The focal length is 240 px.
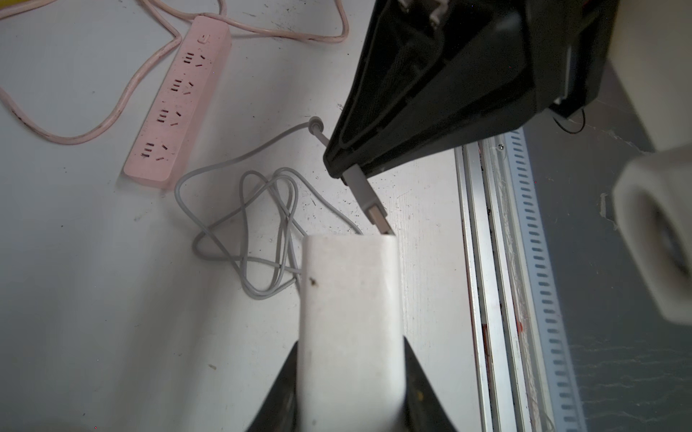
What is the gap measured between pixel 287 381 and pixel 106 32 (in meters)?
0.475

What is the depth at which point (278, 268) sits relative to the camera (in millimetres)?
274

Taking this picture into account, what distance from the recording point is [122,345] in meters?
0.227

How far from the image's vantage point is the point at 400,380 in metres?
0.066

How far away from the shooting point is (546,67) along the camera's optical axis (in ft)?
0.252

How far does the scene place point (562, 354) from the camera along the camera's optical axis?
1.004ft

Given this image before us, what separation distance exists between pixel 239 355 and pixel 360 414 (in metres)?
0.227

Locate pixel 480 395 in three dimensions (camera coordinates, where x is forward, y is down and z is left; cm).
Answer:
(27.5, 19.6, -15.4)

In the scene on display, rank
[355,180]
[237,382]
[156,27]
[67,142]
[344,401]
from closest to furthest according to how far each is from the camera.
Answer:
[344,401] → [355,180] → [237,382] → [67,142] → [156,27]

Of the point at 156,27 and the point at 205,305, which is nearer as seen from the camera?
the point at 205,305

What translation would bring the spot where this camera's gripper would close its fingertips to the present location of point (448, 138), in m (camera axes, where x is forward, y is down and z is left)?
(0.005, -0.079, -0.043)

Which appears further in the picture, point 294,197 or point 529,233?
point 529,233

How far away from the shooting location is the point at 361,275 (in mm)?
71

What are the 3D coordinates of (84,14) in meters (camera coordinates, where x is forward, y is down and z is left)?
(0.324, -0.247, 0.349)

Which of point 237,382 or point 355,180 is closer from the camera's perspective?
point 355,180

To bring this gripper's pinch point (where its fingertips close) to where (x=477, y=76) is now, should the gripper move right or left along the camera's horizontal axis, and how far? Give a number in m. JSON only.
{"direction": "right", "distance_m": 0.041}

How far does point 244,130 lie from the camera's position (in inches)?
12.51

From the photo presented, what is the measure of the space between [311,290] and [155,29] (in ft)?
1.478

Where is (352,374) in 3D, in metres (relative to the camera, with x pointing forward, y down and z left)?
(0.065, 0.041, -0.002)

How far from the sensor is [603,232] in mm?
381

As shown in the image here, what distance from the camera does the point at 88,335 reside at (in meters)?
0.224

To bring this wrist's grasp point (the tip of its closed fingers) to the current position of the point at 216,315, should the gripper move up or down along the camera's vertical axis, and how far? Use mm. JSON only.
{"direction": "down", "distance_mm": 50}

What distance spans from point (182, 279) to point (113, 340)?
0.235 ft

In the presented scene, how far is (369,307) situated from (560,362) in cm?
38.3

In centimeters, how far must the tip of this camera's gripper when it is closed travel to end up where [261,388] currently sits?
19.8

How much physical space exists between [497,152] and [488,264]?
0.570 feet

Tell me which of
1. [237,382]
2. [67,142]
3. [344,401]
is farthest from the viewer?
[67,142]
